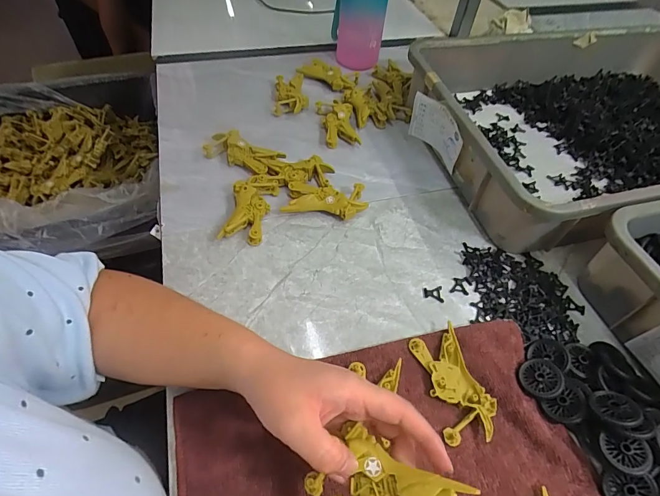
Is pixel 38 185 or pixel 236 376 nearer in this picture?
pixel 236 376

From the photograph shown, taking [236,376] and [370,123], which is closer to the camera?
[236,376]

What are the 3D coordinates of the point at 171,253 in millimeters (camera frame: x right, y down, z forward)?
(-183, 7, 443)

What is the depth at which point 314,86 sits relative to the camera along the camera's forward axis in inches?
27.10

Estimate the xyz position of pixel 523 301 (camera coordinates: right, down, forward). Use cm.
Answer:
(21.3, 5.9, 42.2)

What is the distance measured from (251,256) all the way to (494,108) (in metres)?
0.484

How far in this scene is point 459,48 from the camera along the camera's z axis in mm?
591

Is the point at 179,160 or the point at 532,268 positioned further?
the point at 179,160

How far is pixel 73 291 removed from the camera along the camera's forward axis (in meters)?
0.316

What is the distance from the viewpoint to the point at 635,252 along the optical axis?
358 millimetres

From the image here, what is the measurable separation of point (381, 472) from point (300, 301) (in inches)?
7.96

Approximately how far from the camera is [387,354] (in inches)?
14.80

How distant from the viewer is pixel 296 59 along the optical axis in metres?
0.775

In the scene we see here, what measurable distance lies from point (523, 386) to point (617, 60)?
678 millimetres

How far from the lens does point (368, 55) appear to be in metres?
0.686

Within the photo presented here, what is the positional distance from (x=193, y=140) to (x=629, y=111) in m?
0.709

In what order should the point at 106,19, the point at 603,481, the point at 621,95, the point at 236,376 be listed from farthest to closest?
the point at 106,19
the point at 621,95
the point at 603,481
the point at 236,376

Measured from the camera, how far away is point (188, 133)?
57.7cm

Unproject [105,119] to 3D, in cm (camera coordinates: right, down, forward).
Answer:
(-52.6, -30.0, 89.9)

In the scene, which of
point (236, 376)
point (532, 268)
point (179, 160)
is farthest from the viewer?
point (179, 160)

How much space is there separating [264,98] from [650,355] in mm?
627

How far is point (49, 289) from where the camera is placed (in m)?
0.296

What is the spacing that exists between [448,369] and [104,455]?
28.4 cm
